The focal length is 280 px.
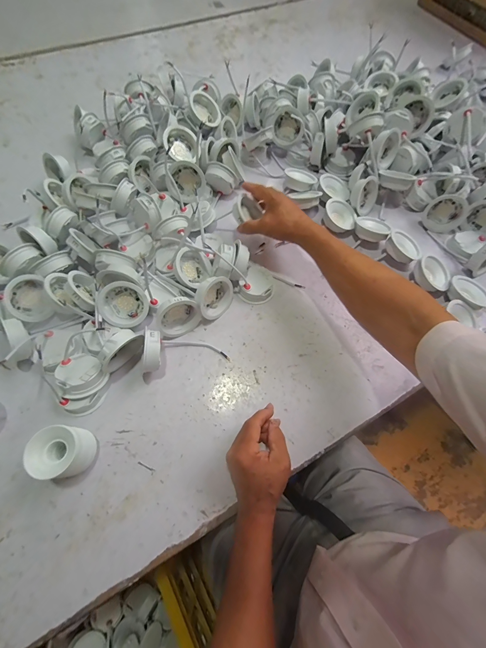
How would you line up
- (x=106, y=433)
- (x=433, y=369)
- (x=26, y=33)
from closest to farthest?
1. (x=433, y=369)
2. (x=106, y=433)
3. (x=26, y=33)

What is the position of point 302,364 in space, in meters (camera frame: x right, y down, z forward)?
(0.095, 0.065, 0.447)

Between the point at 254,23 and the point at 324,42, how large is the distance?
233mm

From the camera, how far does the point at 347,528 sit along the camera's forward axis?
1.294ft

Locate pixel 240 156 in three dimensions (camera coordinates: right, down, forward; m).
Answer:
(-0.005, -0.377, 0.626)

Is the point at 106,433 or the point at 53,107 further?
the point at 53,107

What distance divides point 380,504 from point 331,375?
8.38 inches

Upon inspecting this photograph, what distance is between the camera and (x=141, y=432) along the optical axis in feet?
1.314

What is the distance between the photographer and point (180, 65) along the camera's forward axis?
770 mm

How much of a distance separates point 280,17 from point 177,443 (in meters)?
1.323

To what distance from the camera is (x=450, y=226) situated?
0.556 metres

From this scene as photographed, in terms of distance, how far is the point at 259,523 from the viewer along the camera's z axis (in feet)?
1.041

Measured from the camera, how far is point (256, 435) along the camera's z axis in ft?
1.132

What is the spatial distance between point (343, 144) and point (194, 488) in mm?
731

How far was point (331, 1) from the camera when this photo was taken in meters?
0.941

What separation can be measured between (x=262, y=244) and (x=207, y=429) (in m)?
0.346

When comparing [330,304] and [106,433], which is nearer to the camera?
[106,433]

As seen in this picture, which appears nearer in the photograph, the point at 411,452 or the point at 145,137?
the point at 145,137

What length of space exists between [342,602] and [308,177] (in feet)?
2.182

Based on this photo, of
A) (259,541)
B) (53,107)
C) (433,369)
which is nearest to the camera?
(433,369)

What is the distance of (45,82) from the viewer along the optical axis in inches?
28.27

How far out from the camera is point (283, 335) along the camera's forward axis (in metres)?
0.464

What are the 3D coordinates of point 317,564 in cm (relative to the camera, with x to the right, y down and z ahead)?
(9.1, 29.2, 33.7)
